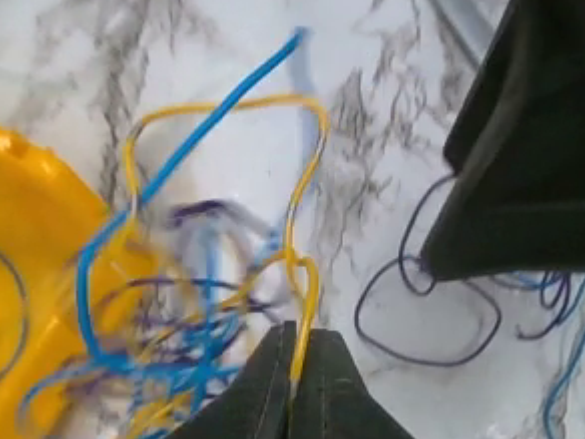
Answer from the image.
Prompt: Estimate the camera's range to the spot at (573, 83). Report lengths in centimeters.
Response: Somewhere near 17.7 cm.

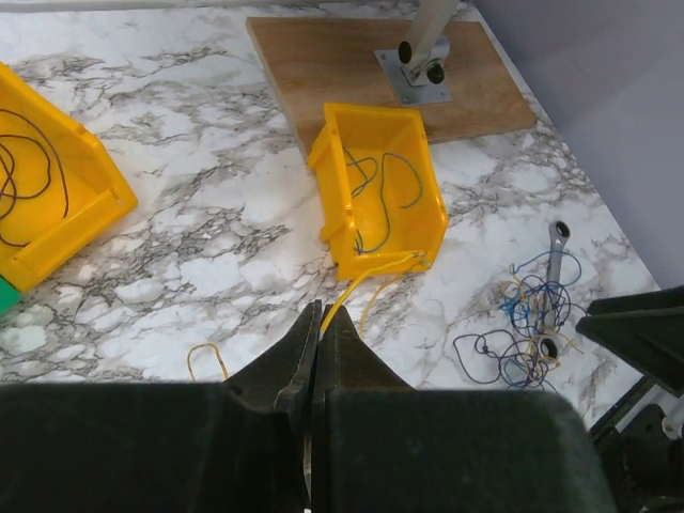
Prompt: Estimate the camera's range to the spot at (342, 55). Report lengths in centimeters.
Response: Somewhere near 58.3 cm.

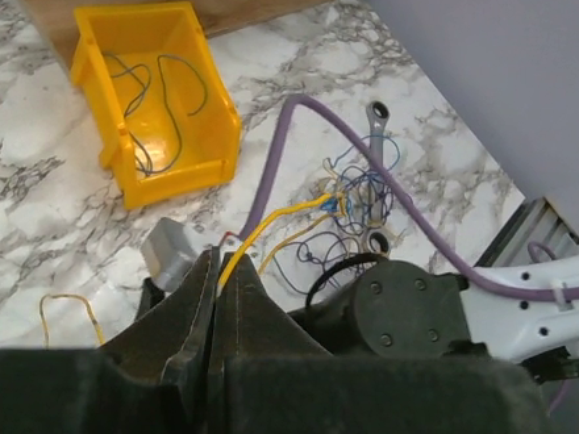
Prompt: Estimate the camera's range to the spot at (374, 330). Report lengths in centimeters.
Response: Somewhere near 26.7 cm.

